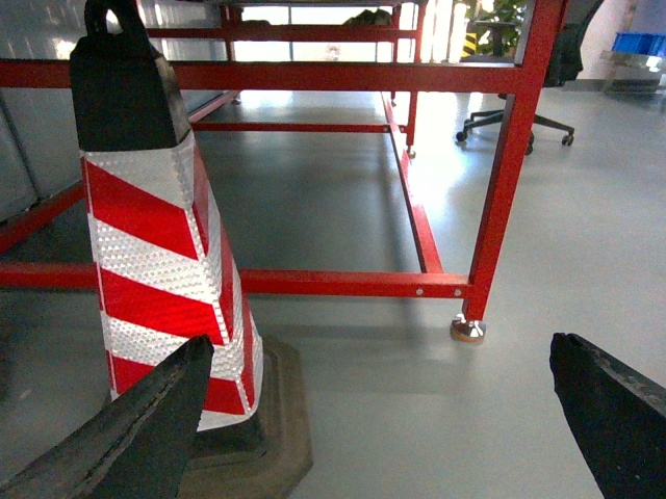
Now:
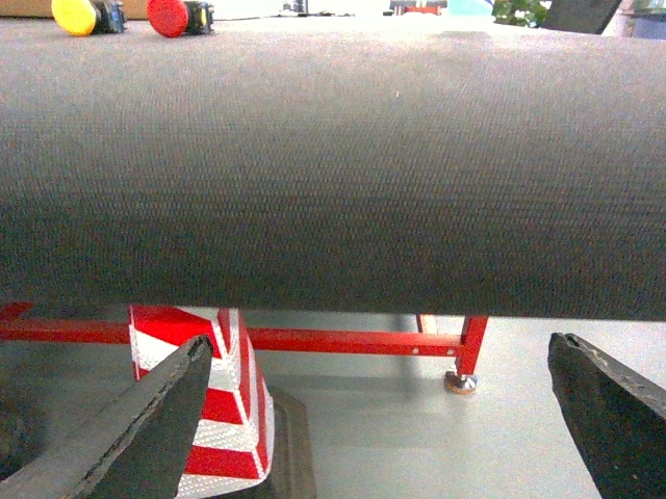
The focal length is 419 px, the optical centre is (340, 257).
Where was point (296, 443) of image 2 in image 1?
[287, 386]
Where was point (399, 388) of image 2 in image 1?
[400, 336]
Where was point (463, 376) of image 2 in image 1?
[471, 323]
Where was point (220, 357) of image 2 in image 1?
[196, 260]
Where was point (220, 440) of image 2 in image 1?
hidden
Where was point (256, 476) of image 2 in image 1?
[241, 411]
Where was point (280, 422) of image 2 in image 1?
[270, 365]
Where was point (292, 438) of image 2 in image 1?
[283, 381]
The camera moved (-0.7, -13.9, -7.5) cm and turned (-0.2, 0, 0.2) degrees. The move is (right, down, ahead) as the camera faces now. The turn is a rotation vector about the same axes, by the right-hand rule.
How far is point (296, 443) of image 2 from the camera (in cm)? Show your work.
In image 1: (287, 386)
Lens distortion: small
Corrected for the turn = (287, 386) rotated by (0.2, 0, -0.2) degrees = (288, 385)
Disparity in y = 385 - 443 = -58 px
Pixels from centre = 385 - 257 = 128 px
Depth = (focal length × move down - pixels from centre × move ahead) / disparity = (419 × (-13.9) - 128 × (-7.5)) / (-58) = (-5824.1 - (-960)) / (-58) = -4864.1 / (-58) = 83.9 cm
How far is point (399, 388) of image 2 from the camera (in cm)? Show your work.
In image 1: (400, 336)
Lens distortion: small
Corrected for the turn = (400, 336) rotated by (0.2, 0, -0.2) degrees = (400, 334)
Disparity in y = 334 - 388 = -54 px
Pixels from centre = 334 - 257 = 77 px
Depth = (focal length × move down - pixels from centre × move ahead) / disparity = (419 × (-13.9) - 77 × (-7.5)) / (-54) = (-5824.1 - (-577.5)) / (-54) = -5246.6 / (-54) = 97.2 cm
